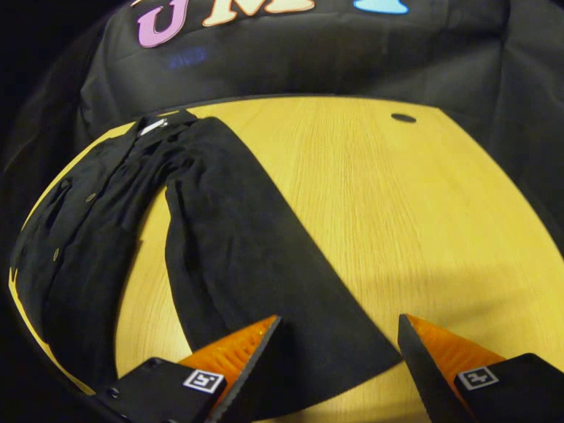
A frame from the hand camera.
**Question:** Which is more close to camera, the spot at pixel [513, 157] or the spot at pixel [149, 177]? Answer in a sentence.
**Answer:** Between the spot at pixel [513, 157] and the spot at pixel [149, 177], the one that comes first in depth is the spot at pixel [149, 177].

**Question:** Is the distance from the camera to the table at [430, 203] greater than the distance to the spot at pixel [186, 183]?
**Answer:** No.

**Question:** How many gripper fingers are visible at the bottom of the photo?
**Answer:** Two fingers

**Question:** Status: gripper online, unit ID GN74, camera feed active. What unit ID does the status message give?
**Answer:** Unit ID GN74

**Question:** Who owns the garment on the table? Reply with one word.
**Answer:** Unknown

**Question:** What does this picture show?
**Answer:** A dark button-up garment lies on a light wooden table in front of a black backdrop with colourful letters, with a gripper's two orange-lined fingers in the foreground.

